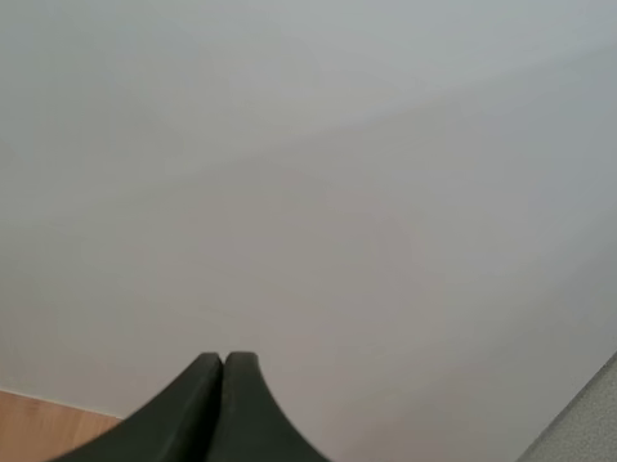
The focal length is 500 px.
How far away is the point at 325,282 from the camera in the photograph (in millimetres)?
438

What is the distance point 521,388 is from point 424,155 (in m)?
0.287

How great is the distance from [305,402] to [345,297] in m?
0.141

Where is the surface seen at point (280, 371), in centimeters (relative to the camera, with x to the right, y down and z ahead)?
(-2.8, 13.9, 49.2)

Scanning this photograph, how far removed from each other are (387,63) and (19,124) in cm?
26.8

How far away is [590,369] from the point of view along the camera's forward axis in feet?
1.666

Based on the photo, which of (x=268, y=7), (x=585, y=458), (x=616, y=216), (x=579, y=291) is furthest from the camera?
(x=585, y=458)

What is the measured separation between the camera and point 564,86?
14.19 inches

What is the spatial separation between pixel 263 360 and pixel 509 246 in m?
0.248

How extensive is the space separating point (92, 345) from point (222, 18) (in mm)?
326

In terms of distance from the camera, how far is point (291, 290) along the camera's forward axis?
0.441 meters

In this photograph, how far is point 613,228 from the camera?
1.390 ft

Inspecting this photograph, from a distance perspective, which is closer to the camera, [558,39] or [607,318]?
[558,39]

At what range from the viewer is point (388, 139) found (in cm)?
37.3

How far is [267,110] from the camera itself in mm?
358

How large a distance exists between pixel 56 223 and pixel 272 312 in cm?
19.9

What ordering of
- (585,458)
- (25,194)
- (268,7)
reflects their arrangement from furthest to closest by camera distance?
(585,458), (25,194), (268,7)

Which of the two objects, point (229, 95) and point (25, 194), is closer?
point (229, 95)

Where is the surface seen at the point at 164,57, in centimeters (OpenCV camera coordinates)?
(-9.8, -11.9, 33.6)

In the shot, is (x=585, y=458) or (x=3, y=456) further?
(x=585, y=458)

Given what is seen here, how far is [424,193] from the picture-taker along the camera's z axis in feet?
1.307

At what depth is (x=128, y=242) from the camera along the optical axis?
16.14 inches

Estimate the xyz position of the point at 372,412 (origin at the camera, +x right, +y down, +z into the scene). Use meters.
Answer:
(0.067, 0.192, 0.527)
